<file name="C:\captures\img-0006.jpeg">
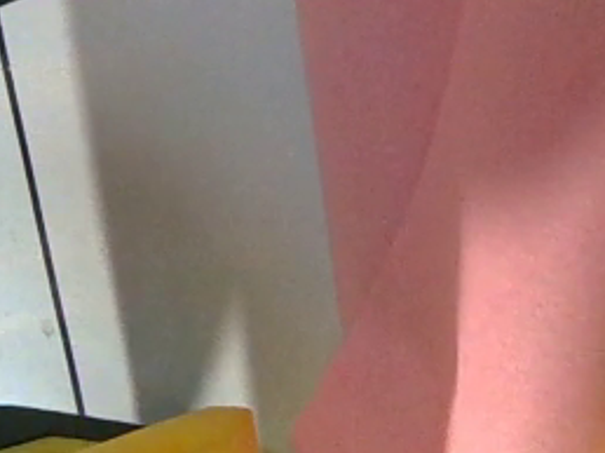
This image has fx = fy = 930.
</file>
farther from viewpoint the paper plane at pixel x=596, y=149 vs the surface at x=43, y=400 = the surface at x=43, y=400
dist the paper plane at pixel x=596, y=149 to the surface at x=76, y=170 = 12.1 centimeters
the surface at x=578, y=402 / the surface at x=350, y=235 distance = 4.3 centimeters
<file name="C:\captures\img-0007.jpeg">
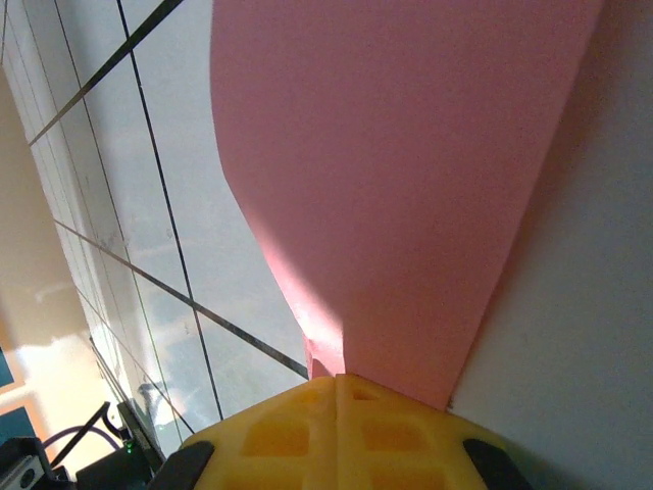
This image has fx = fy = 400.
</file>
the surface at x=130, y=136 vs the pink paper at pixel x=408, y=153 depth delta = 11.0 centimeters
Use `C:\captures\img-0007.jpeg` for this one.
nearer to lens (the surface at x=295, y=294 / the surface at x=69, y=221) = the surface at x=295, y=294
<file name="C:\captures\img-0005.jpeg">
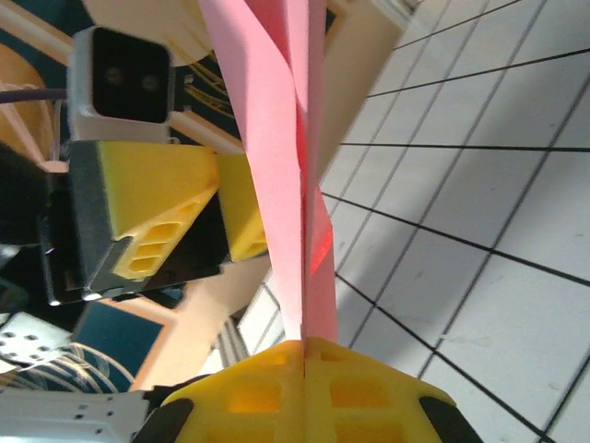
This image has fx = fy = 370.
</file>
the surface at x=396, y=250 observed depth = 41.8 centimeters
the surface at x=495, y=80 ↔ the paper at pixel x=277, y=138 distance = 42.0 centimeters
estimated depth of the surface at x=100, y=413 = 39.1 centimeters
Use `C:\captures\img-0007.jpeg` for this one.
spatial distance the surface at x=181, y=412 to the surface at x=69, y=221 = 27.4 centimeters
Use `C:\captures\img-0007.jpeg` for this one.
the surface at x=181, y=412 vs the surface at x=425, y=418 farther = the surface at x=181, y=412
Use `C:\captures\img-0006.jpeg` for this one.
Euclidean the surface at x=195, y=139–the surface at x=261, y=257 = 2.1 centimeters
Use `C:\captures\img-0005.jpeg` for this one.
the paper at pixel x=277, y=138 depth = 8.3 centimeters
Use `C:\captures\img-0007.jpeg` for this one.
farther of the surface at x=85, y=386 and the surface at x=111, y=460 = the surface at x=85, y=386
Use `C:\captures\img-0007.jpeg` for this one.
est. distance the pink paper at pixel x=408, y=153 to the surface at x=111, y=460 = 48.2 centimeters
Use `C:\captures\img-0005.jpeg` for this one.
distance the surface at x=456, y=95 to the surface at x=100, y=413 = 55.5 centimeters
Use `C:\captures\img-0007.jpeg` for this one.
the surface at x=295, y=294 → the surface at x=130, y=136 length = 12.1 centimeters
